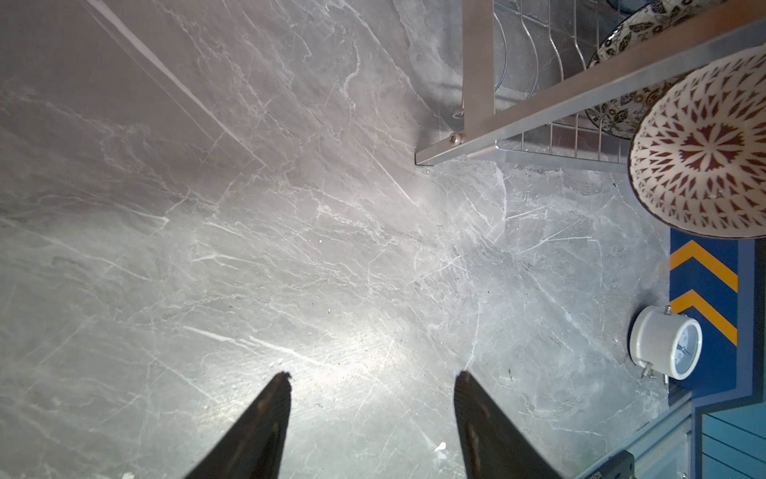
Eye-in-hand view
In the hand cam, gripper up or down to aim squarely at the white lattice bowl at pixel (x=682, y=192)?
a. up b. down

a

Where's the white lattice bowl relative to the claw, left or right?
a. left b. right

b

In the direction the gripper is pointing, how far off is the white lattice bowl?
a. 0.14 m b. 0.08 m

a

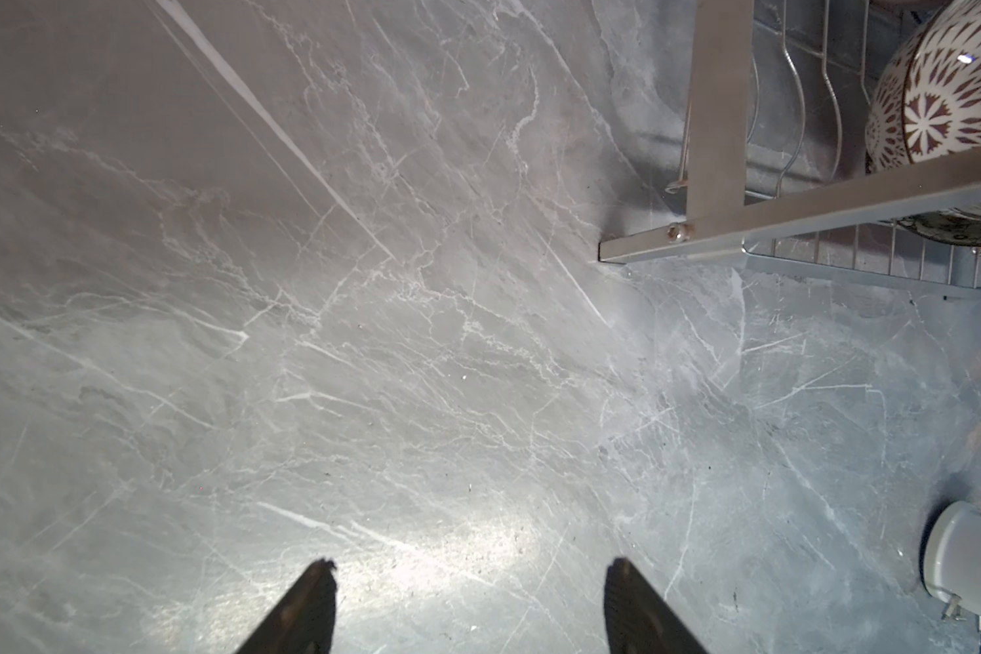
In the hand cam, gripper up or down to aim squarely at the white lattice bowl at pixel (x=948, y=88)?
a. down b. up

b

Where's the white lattice bowl relative to the claw, left or right?
a. right b. left

a

In the direction the gripper is pointing, how far off is the white lattice bowl?
a. 0.03 m b. 0.12 m c. 0.06 m d. 0.24 m

d

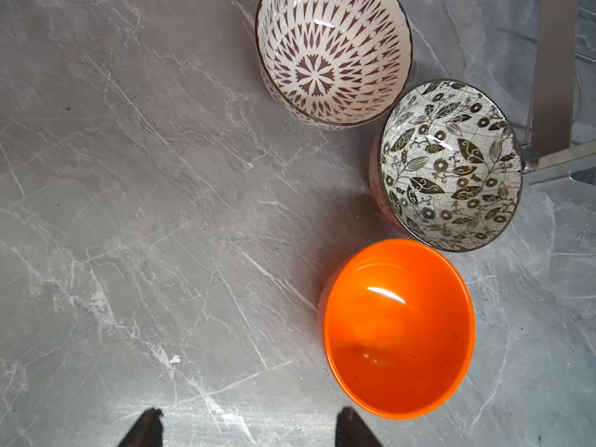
In the hand cam, gripper up or down to aim squarely at the leaf-patterned bowl at pixel (x=444, y=156)?
a. down b. up

b

Where's the leaf-patterned bowl at pixel (x=444, y=156) relative to the claw, left or right?
a. left b. right

b

In the direction the gripper is pointing, how far off is the white lattice bowl at pixel (x=334, y=41)?
a. 0.25 m b. 0.11 m

a

